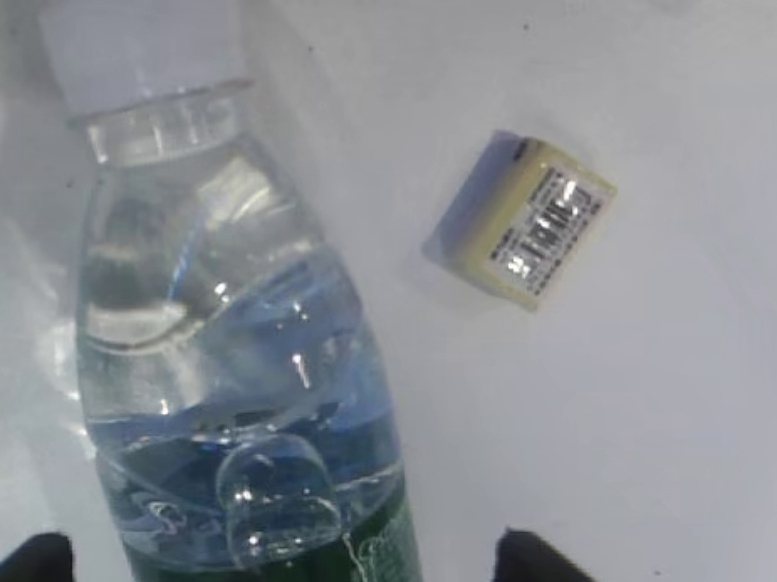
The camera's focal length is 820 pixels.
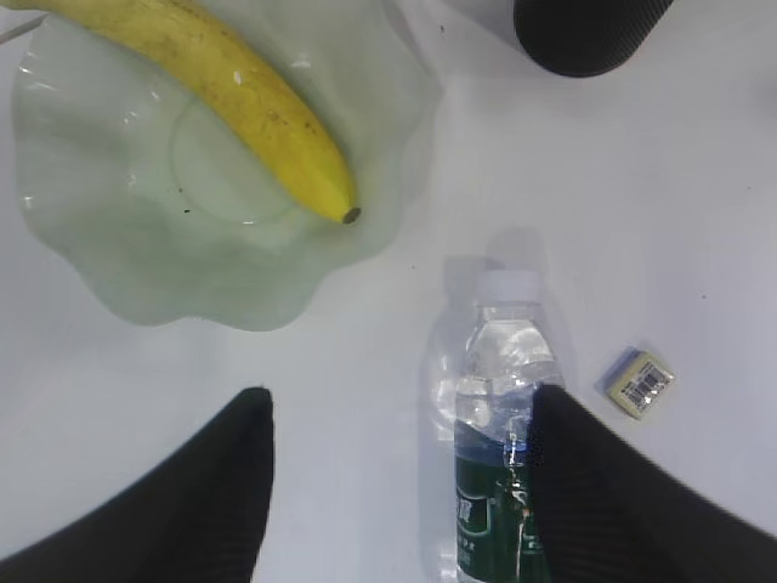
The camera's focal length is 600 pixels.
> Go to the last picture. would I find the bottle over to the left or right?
right
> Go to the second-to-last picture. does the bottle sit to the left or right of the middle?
left
